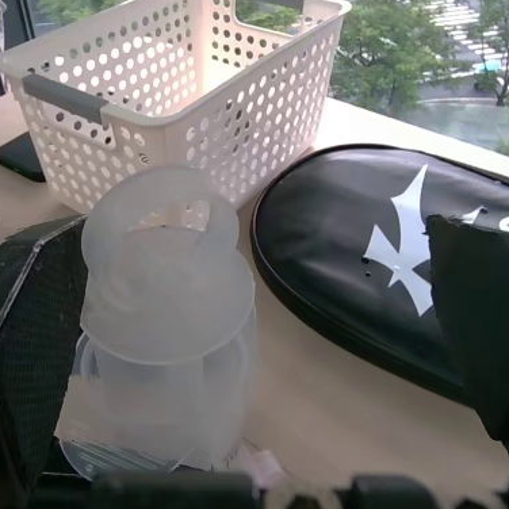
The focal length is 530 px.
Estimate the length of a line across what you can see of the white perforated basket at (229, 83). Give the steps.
Physical size ≈ 25.2 cm
Edge pixels: (41, 160), (336, 41)
Size in pixels = √((336 - 41)² + (160 - 41)²) = 318 px
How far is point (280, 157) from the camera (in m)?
0.445
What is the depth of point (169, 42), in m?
0.484
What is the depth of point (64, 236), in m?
0.086
